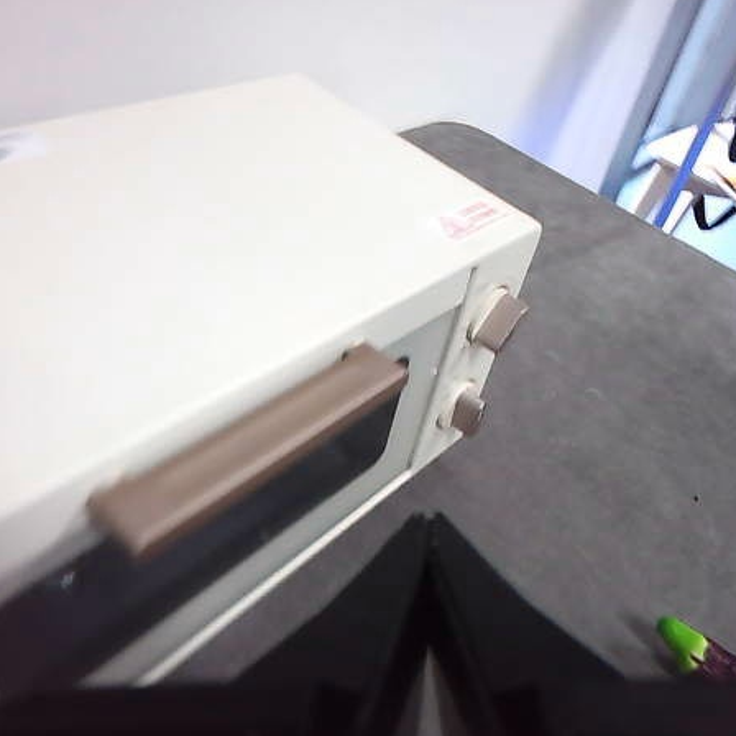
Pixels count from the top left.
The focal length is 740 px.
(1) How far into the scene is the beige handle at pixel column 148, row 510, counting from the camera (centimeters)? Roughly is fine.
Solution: About 25 centimeters from the camera.
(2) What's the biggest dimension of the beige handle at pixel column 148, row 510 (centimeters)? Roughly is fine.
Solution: About 13 centimeters.
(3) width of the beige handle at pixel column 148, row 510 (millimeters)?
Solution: Somewhere near 25 millimeters.
